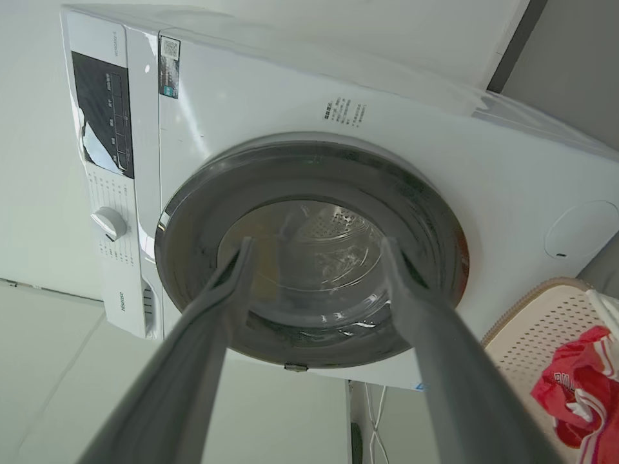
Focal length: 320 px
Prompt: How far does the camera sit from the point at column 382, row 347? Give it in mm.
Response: Along the camera's viewing axis, the point at column 382, row 347 is 614 mm out.

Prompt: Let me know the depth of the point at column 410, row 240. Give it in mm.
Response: The z-distance from the camera to the point at column 410, row 240 is 453 mm.

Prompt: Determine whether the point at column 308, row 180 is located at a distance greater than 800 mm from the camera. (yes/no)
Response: no

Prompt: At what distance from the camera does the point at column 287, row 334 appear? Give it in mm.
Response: The distance between the lens and the point at column 287, row 334 is 642 mm.

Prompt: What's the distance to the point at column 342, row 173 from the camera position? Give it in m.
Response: The camera is separated from the point at column 342, row 173 by 0.39 m.

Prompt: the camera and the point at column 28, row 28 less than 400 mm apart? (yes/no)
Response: no

